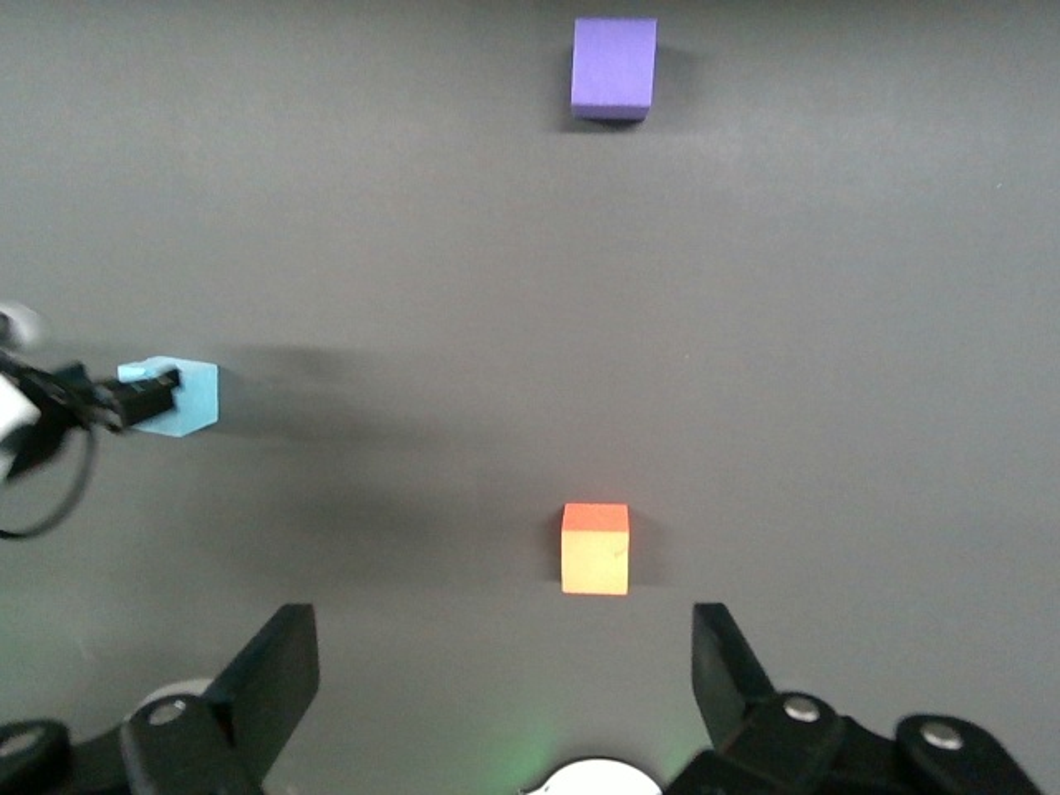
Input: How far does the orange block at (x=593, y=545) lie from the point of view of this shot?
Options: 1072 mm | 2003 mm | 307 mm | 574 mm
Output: 574 mm
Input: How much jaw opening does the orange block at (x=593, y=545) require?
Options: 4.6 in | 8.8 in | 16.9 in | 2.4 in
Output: 2.4 in
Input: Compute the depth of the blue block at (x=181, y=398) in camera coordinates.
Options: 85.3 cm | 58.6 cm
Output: 58.6 cm
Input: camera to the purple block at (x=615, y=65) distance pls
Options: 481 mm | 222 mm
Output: 481 mm
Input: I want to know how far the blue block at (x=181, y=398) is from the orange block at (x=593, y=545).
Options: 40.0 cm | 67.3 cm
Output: 40.0 cm
